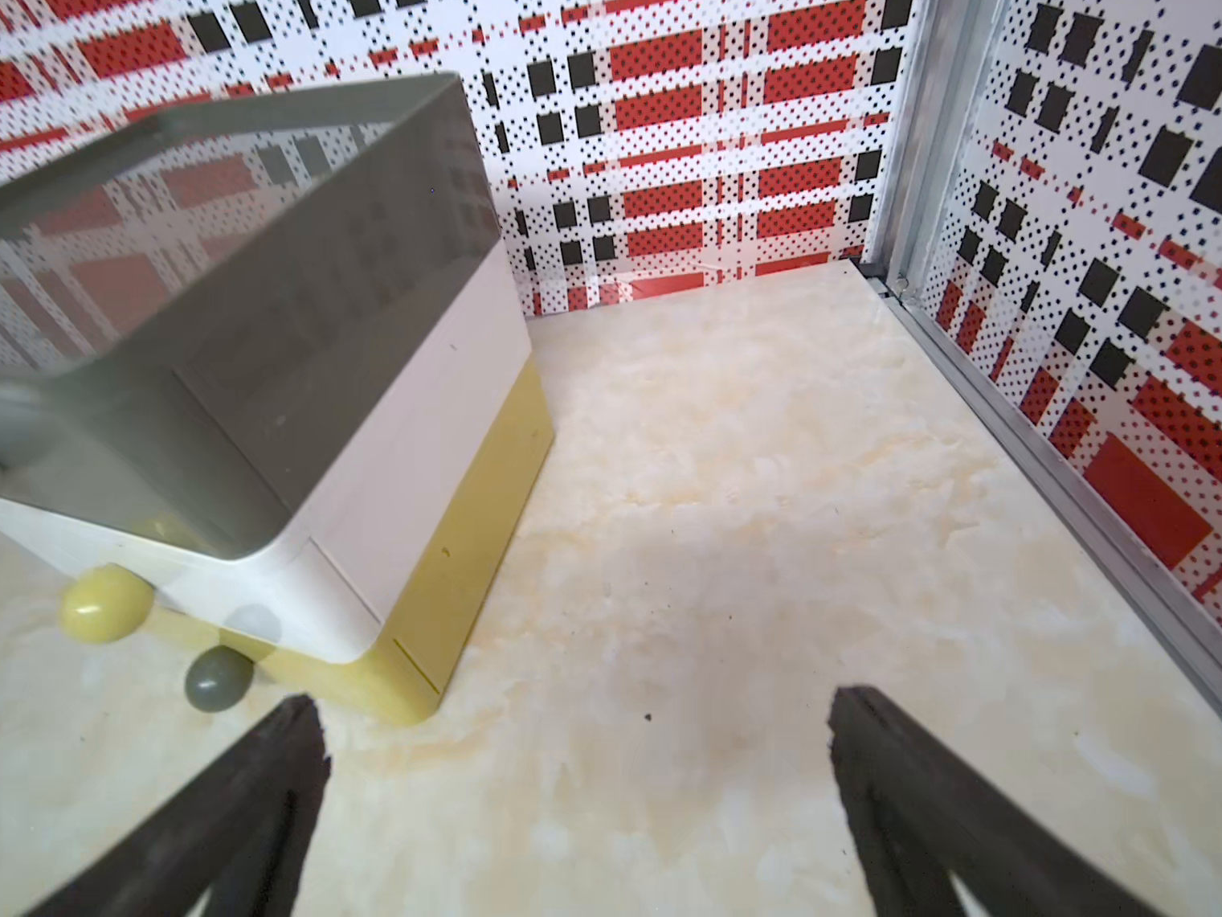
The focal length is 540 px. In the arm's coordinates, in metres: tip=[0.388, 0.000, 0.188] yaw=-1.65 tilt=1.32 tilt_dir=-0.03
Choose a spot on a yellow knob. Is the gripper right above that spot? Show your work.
Yellow knob: at (105, 603)
Spot straight below the gripper: below the picture
Offset right in the picture ≈ -0.203 m
Offset up in the picture ≈ 0.079 m
Picture right, in the arm's axes = (cos(yaw), sin(yaw)) = (cos(-1.65), sin(-1.65)) = (-0.079, -0.997)
Picture up, in the arm's axes = (-sin(yaw), cos(yaw)) = (0.997, -0.079)
Move = offset right * picture right + offset up * picture up = -0.203 * (-0.079, -0.997) + 0.079 * (0.997, -0.079) = (0.095, 0.196) m
Goal = tip + move = (0.388, 0.000) + (0.095, 0.196) = (0.483, 0.196) m
Distance to move = sqrt(0.095^2 + 0.196^2) = 0.218 m
Lined up (within 0.02 m)? 0.218 >= 0.02, so no
